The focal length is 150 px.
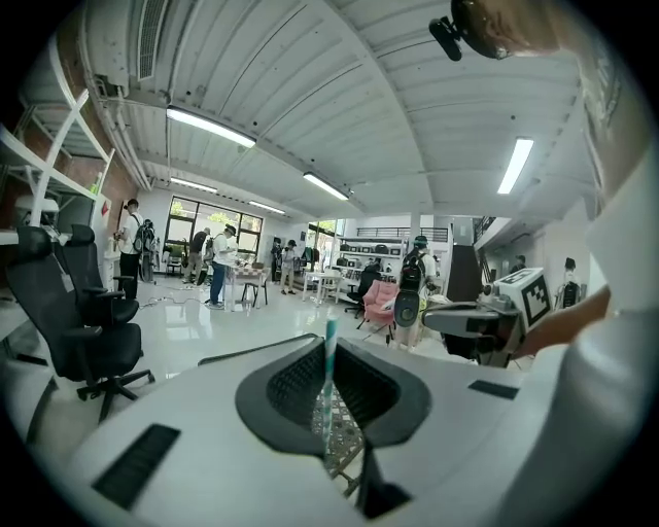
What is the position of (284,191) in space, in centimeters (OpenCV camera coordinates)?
(-125.8, -198.7, 402.3)

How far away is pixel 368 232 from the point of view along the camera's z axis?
5748mm

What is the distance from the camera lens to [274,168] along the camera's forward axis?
2863mm

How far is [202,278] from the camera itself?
7.168 feet

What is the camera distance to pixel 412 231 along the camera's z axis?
3.641 meters

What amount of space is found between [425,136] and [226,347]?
3682 mm

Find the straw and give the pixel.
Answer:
(331, 337)

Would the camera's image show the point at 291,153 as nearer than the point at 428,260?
No

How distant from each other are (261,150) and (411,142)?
2.178 m

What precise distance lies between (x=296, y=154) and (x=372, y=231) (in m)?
4.022

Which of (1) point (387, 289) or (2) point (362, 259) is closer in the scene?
(1) point (387, 289)

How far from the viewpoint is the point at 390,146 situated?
190.2 cm

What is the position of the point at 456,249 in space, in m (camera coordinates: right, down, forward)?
(6.053, -0.638, 6.197)

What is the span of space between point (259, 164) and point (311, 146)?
1.273m

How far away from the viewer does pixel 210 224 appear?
4.354 meters

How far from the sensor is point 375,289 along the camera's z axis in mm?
2939

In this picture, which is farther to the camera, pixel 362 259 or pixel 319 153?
pixel 362 259

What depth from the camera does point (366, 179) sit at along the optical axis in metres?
2.983
